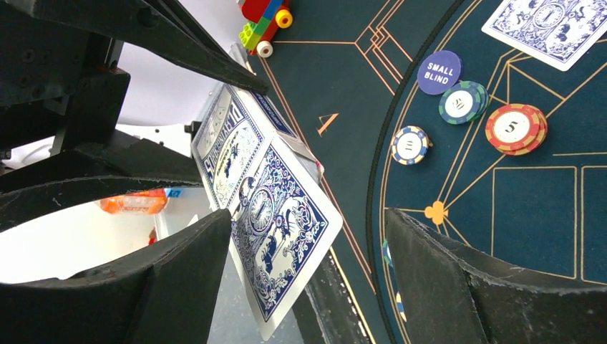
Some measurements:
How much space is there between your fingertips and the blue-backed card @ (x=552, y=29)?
about 28.5 cm

